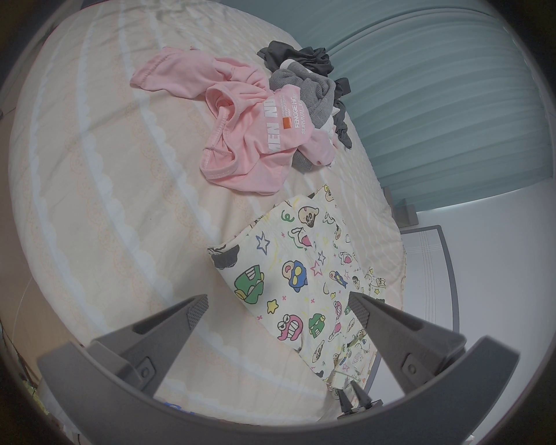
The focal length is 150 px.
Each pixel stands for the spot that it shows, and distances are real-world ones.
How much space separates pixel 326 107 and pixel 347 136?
403mm

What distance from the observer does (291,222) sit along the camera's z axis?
0.742 ft

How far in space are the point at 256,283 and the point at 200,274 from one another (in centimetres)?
6.5

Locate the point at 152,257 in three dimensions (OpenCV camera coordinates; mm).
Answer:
(-119, 34, 116)

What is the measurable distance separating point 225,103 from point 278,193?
0.16m

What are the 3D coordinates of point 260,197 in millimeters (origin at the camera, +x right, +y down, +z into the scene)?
(-25, -37, 220)

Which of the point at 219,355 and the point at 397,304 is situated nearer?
the point at 219,355

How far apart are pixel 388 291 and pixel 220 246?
2.219 ft

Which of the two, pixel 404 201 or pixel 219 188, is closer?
pixel 219 188

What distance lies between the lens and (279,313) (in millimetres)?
198

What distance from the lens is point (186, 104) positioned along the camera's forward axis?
0.519ft

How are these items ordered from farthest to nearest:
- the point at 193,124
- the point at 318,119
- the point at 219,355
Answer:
the point at 318,119, the point at 193,124, the point at 219,355

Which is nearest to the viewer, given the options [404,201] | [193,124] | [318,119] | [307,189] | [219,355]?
[219,355]

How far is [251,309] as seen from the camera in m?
0.17

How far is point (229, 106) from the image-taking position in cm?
17.3

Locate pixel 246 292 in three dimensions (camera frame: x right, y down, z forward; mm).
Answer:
(-34, 79, 158)

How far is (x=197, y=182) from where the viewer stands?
0.16 metres

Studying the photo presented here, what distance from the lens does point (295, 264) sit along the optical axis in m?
0.22

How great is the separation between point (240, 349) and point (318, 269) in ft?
0.55

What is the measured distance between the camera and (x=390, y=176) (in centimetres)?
123.9

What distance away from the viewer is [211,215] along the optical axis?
167 millimetres

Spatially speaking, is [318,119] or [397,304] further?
[397,304]

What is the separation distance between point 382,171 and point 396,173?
0.15 metres
